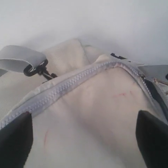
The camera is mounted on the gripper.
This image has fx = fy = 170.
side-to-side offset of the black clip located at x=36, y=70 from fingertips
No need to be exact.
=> 7 cm left
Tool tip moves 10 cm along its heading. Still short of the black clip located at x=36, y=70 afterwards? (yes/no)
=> yes
